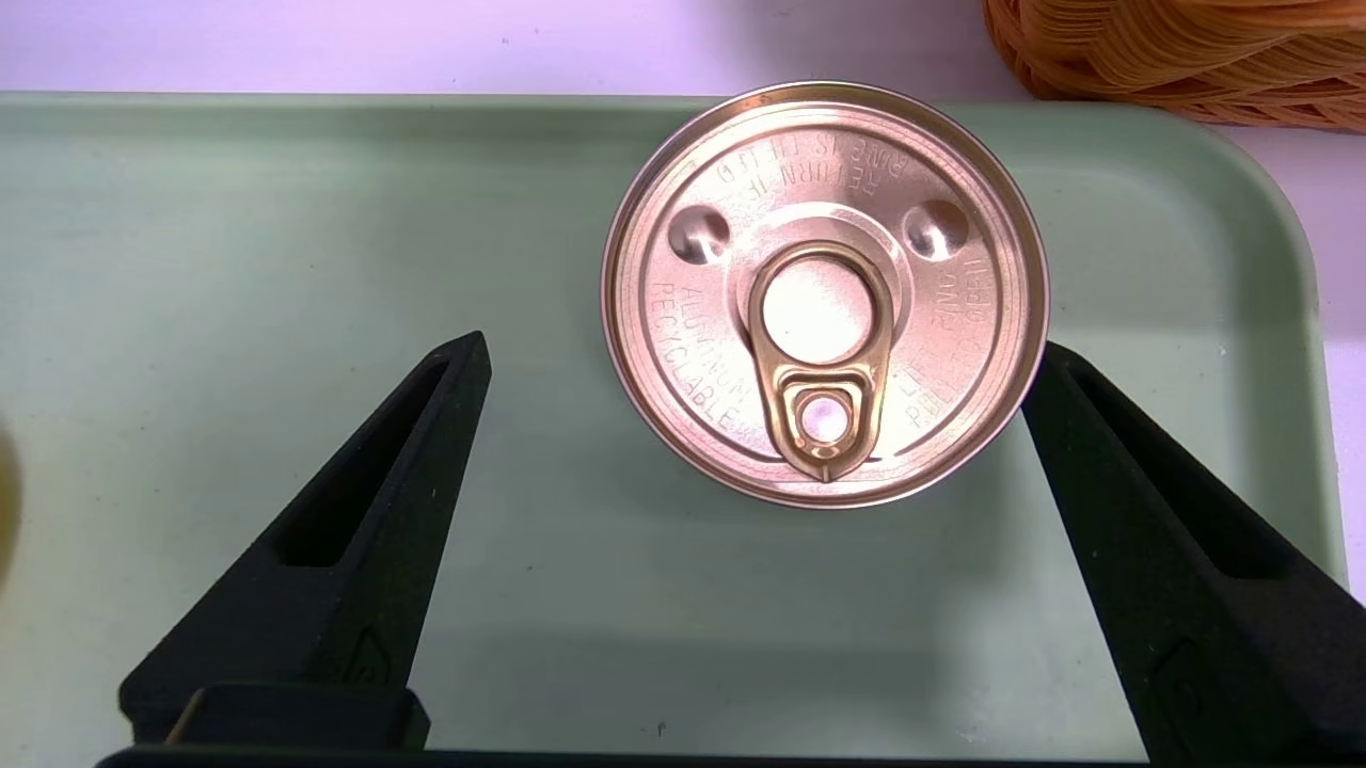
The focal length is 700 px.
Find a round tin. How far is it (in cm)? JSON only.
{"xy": [824, 293], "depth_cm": 10.5}
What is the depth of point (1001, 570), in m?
0.141
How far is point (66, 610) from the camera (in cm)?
14.2
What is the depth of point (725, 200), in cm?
10.8
